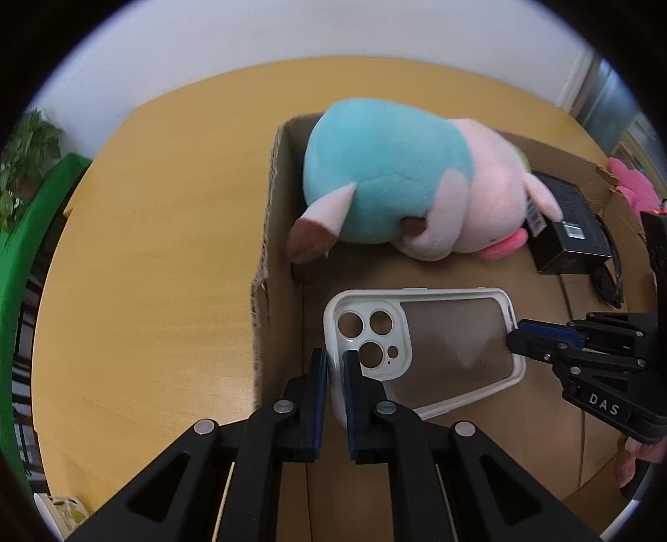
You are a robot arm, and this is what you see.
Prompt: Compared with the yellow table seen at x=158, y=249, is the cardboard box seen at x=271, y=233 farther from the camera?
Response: No

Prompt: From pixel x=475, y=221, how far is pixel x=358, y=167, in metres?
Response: Approx. 0.080m

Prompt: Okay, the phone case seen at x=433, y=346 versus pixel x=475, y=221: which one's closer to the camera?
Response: Pixel x=475, y=221

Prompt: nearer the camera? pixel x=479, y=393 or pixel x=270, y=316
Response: Pixel x=270, y=316

